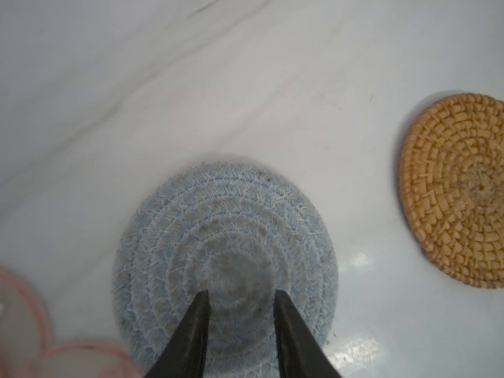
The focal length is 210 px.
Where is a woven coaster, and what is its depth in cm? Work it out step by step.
Pixel: (473, 168)
Edges: (473, 94), (473, 285)
Apparent span = 285 - 94 = 191 px
Real span ≈ 10.6 cm
Depth = focal length * real span / apparent span = 210 * 10.6 / 191 = 11.7 cm
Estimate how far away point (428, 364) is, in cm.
11.4
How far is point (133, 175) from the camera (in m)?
0.106
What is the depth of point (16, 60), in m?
0.105
